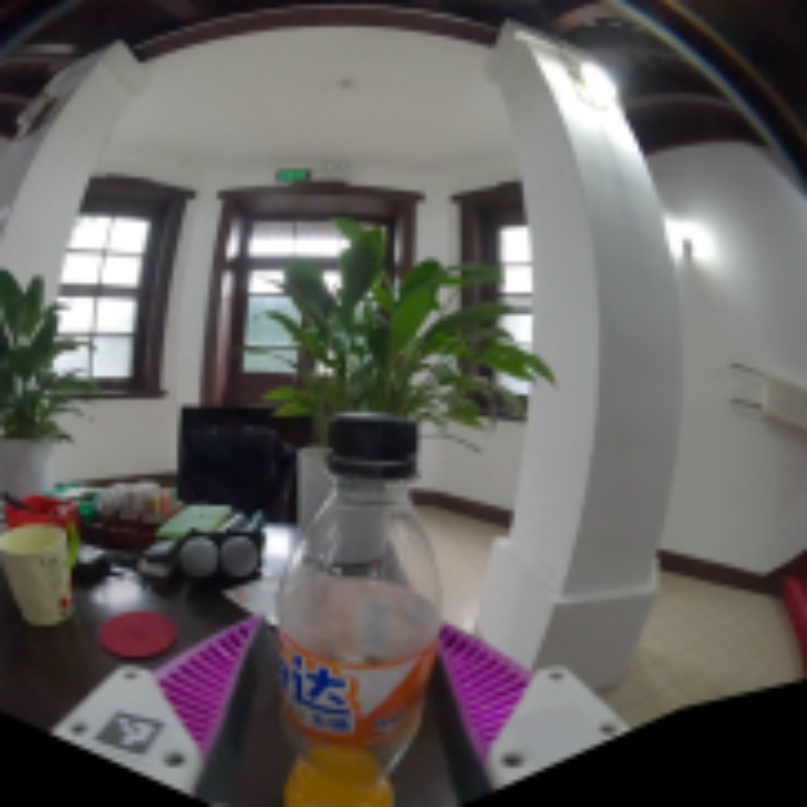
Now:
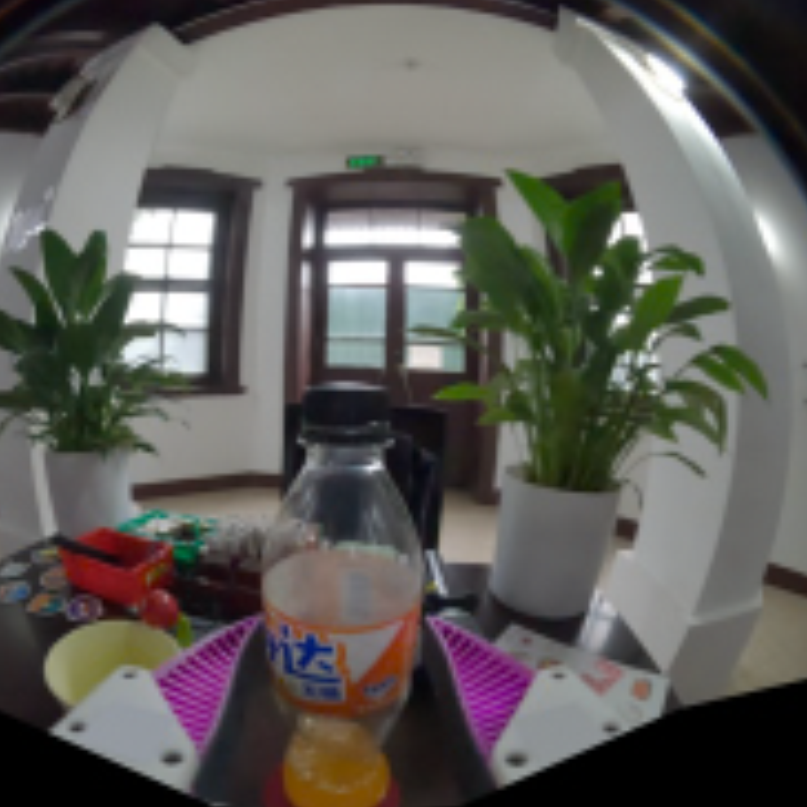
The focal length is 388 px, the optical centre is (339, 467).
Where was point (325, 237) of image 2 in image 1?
[250, 247]
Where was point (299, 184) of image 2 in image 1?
[229, 195]
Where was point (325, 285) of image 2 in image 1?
[246, 294]
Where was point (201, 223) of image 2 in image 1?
[136, 231]
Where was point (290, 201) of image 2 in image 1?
[219, 212]
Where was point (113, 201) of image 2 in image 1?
[58, 217]
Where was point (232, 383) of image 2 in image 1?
[153, 387]
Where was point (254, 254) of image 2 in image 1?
[182, 263]
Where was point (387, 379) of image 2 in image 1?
[300, 384]
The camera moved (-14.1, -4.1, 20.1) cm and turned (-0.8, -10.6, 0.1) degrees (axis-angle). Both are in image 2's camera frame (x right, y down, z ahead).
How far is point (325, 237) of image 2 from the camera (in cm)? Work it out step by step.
Same point in image 1: (250, 247)
Lens distortion: too large to triangulate
Depth by eye: about 331.1 cm
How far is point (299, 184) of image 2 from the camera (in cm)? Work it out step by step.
Same point in image 1: (229, 195)
Lens distortion: too large to triangulate
Depth by eye: about 283.7 cm
